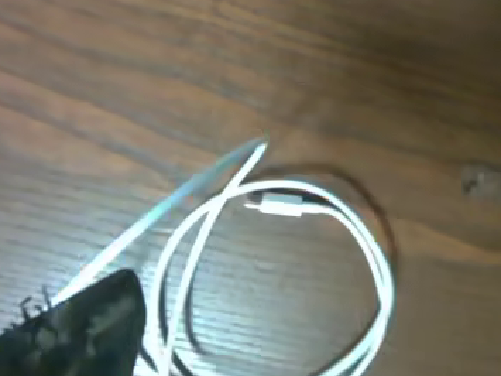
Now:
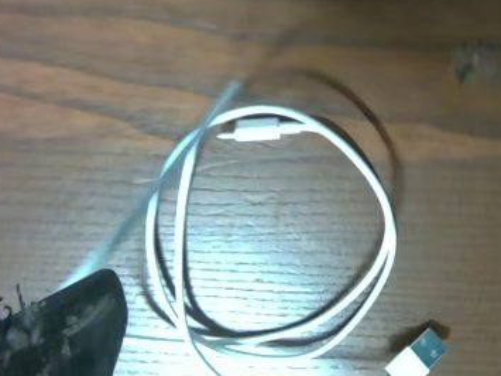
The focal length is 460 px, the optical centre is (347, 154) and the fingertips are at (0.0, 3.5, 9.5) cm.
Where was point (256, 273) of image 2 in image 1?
[247, 336]
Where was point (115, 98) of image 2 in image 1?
[154, 150]
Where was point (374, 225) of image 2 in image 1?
[367, 308]
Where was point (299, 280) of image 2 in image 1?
[287, 349]
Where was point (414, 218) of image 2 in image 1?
[403, 308]
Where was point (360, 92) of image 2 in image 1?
[373, 187]
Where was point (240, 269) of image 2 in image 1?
[233, 329]
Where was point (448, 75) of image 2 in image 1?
[455, 186]
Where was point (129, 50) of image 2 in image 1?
[178, 110]
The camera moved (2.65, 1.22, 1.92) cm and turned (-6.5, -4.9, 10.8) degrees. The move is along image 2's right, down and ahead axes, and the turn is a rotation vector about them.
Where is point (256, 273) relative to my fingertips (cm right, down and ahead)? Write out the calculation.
Match in image 1: (247, 336)
Lens distortion: small
With the camera's turn undone = (247, 336) rotated by (6.5, 4.9, -10.8) degrees = (320, 287)
Shift in x = 320 - 256 = 64 px
Pixels from centre = 320 - 347 = -27 px
Depth = (focal length * move right - pixels from centre * move ahead) / shift = (460 * 2.65 - (-27) * 1.92) / 64 = (1219 - (-51.84)) / 64 = 1270.84 / 64 = 19.9 cm
Right of the camera = (x - centre x) * depth / focal length = (256 - 347) * 19.9 / 460 = -3.9 cm
Down from the camera = (y - centre y) * depth / focal length = (273 - 154) * 19.9 / 460 = 5.1 cm
From the fingertips = (right, down, depth) - fingertips = (-3.9, 5.1, 19.9) - (0.0, 3.5, 9.5) = (-3.9, 1.6, 10.4) cm
If I closed now, would that point be between the fingertips? no
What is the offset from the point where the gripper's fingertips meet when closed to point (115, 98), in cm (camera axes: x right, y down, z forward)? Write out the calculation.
Match in image 1: (154, 150)
Lens distortion: small
With the camera's turn undone = (154, 150) rotated by (6.5, 4.9, -10.8) degrees = (196, 130)
Shift in x = 196 - 115 = 81 px
Pixels from centre = 196 - 347 = -151 px
Depth = (focal length * move right - pixels from centre * move ahead) / shift = (460 * 2.65 - (-151) * 1.92) / 81 = (1219 - (-289.92)) / 81 = 1508.92 / 81 = 18.6 cm
Right of the camera = (x - centre x) * depth / focal length = (115 - 347) * 18.6 / 460 = -9.4 cm
Down from the camera = (y - centre y) * depth / focal length = (98 - 154) * 18.6 / 460 = -2.3 cm
From the fingertips = (right, down, depth) - fingertips = (-9.4, -2.3, 18.6) - (0.0, 3.5, 9.5) = (-9.4, -5.8, 9.1) cm
If I closed now, would that point be between the fingertips? no
